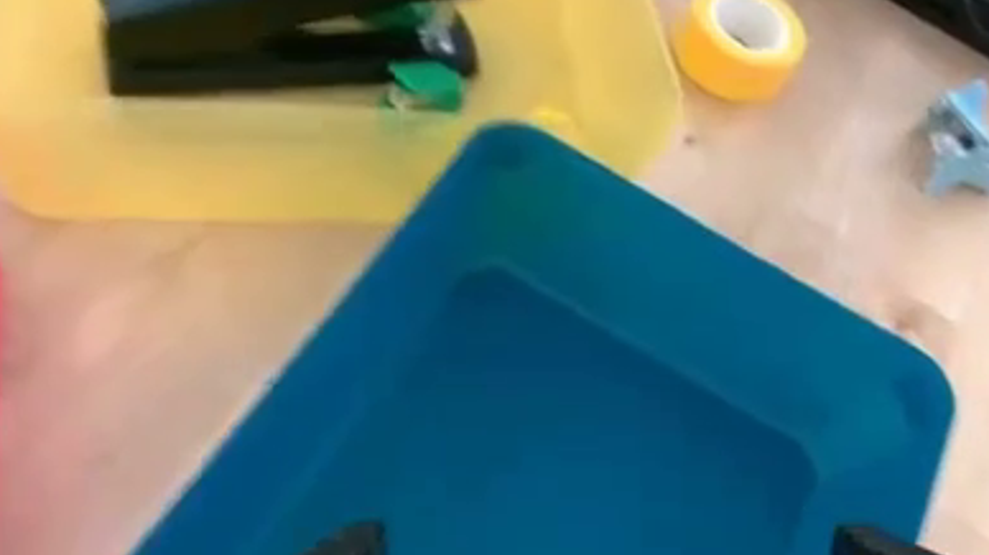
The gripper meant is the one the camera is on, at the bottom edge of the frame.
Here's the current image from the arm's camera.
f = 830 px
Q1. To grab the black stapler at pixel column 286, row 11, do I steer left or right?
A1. left

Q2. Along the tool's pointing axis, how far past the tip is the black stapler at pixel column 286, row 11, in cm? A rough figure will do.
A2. about 25 cm

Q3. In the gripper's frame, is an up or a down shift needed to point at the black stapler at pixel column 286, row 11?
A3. up

